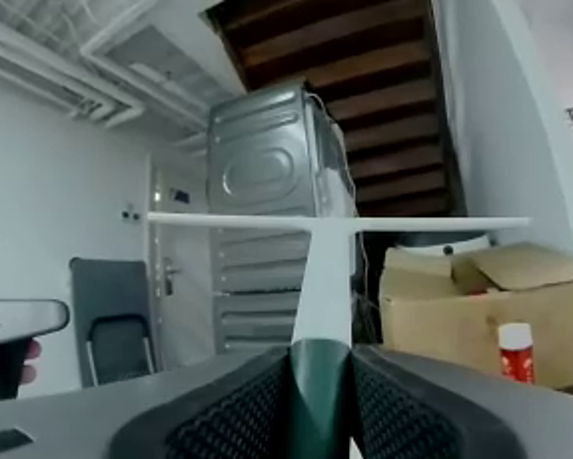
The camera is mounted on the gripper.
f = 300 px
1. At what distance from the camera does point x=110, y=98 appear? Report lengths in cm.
197.9
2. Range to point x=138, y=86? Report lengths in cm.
187.4
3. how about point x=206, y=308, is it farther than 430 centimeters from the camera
no
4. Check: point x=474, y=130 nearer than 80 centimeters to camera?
no
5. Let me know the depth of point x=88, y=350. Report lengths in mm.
1781
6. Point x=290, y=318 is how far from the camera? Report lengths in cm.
106.5
